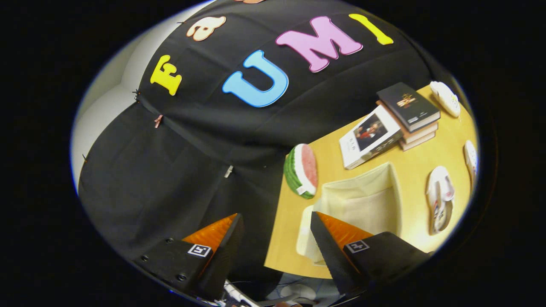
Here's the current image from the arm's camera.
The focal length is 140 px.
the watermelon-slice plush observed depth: 23.8 inches
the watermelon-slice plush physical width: 5.8 inches
